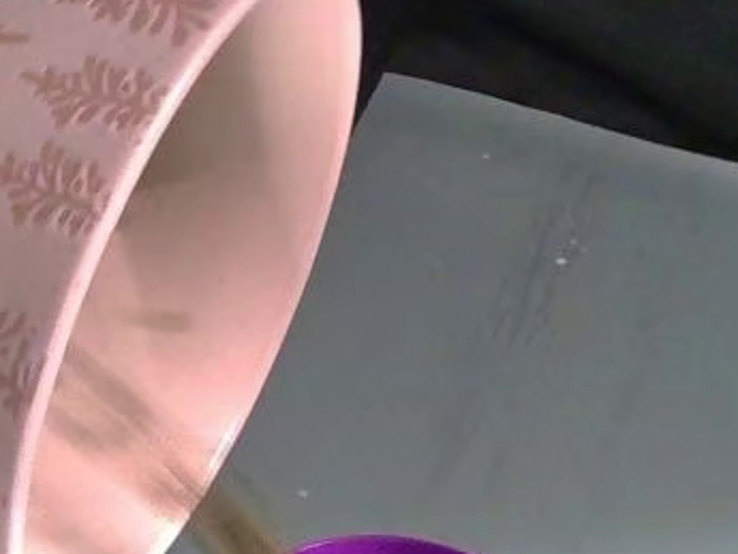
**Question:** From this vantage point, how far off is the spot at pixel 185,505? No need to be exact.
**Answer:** 20cm

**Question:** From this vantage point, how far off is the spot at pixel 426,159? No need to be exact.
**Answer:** 91cm

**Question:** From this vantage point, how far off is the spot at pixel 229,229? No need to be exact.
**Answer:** 22cm

